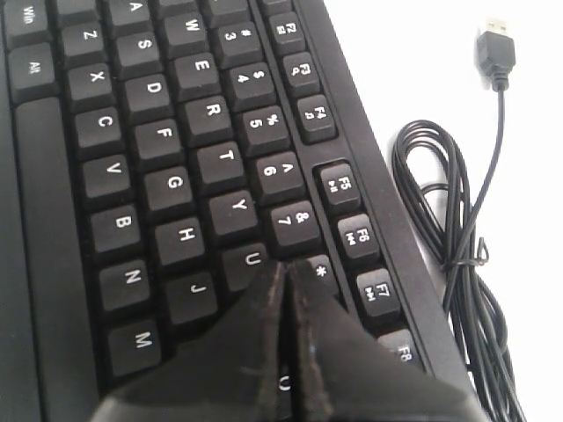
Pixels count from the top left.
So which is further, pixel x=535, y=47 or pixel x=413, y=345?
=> Pixel x=535, y=47
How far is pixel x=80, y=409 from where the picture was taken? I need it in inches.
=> 5.0 inches
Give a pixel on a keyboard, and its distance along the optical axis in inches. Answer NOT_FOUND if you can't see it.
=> x=157, y=157, 6.0 inches
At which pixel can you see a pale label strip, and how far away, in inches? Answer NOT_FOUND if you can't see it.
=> NOT_FOUND
